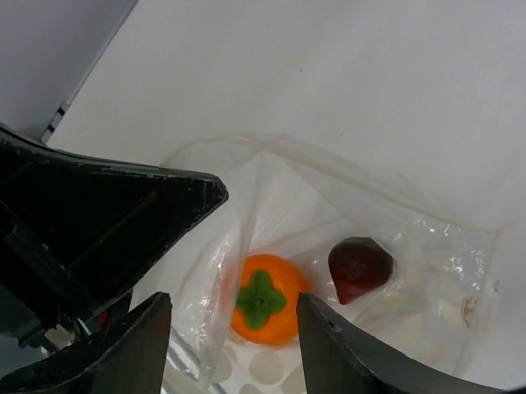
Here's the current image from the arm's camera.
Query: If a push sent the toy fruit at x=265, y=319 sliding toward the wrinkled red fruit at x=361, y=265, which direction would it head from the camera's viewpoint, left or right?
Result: right
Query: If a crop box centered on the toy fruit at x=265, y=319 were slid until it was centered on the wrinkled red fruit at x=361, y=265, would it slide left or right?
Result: right
